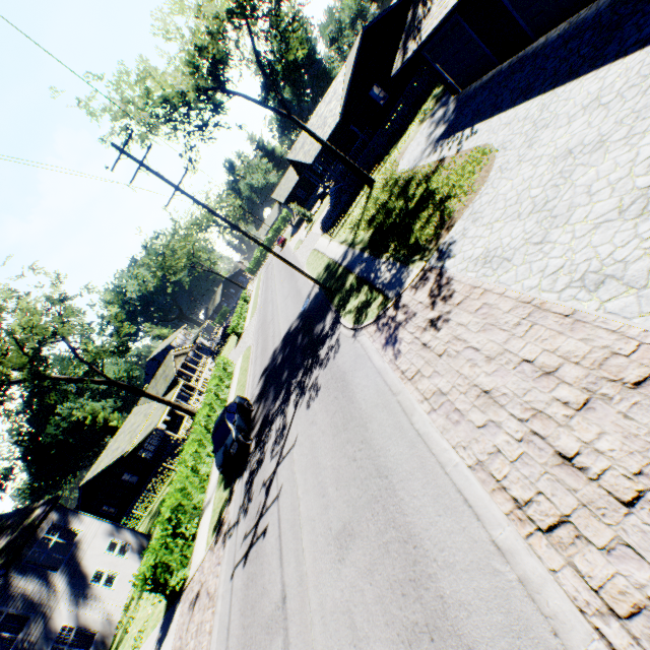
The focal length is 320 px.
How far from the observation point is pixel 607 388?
14.6 feet

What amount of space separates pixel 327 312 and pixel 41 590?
22474mm

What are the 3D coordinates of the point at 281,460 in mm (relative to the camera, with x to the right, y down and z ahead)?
(-1603, 5036, 12070)

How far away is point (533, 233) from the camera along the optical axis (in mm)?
7316

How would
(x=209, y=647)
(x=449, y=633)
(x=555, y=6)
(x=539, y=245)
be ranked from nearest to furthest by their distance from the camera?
(x=449, y=633) < (x=539, y=245) < (x=209, y=647) < (x=555, y=6)

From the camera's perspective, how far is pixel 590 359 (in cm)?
485

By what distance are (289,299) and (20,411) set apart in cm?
7335

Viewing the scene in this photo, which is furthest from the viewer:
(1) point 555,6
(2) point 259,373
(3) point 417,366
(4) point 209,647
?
(2) point 259,373

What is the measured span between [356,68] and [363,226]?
1761 cm

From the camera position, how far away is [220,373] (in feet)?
99.1

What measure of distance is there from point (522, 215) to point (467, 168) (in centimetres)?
496

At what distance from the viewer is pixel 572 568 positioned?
3785 millimetres

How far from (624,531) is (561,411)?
1.56 metres

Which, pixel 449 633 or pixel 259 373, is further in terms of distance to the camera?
pixel 259 373

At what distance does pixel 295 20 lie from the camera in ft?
59.1

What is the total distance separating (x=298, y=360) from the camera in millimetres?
16953

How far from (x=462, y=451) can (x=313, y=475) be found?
17.2 ft

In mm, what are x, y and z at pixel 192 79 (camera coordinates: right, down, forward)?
(-8150, -15082, 19984)

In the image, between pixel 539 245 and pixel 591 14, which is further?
pixel 591 14

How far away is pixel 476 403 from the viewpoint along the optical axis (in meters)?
6.07

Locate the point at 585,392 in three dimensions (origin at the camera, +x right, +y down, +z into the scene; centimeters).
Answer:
(372, 97, 464)

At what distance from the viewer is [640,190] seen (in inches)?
223
